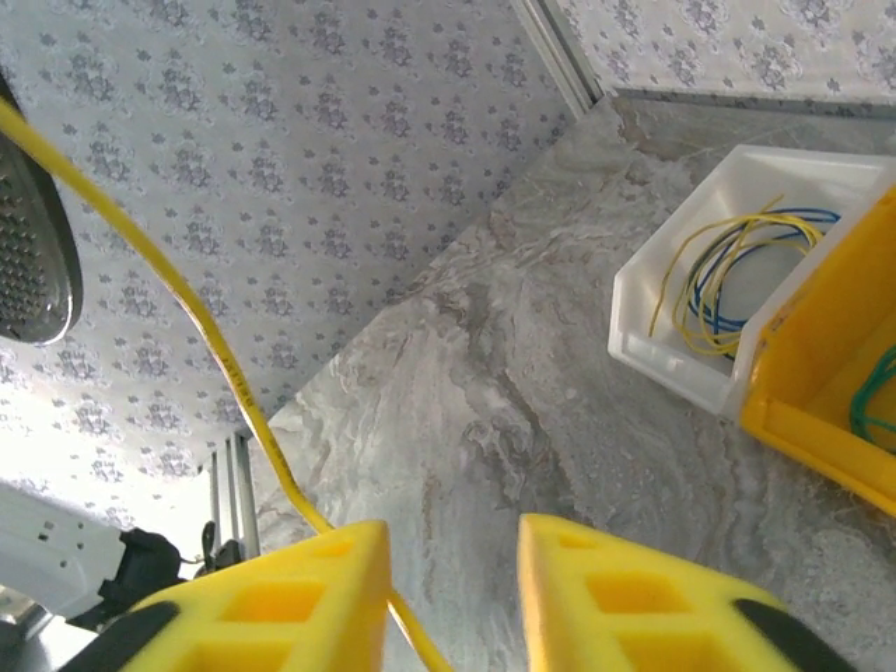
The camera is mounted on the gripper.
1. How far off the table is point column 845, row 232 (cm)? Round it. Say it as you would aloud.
eight centimetres
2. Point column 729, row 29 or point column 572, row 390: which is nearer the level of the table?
point column 572, row 390
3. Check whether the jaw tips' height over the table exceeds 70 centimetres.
no
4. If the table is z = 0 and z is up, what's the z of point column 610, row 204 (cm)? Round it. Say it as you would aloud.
zero centimetres
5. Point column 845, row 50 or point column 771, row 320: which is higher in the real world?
point column 771, row 320
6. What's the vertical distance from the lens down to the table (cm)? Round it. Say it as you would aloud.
thirty-six centimetres
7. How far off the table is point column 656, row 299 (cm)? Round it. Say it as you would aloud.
four centimetres
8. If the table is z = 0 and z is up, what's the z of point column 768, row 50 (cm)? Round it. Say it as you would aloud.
five centimetres
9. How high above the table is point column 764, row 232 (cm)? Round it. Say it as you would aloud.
three centimetres
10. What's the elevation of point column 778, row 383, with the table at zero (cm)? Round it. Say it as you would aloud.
five centimetres
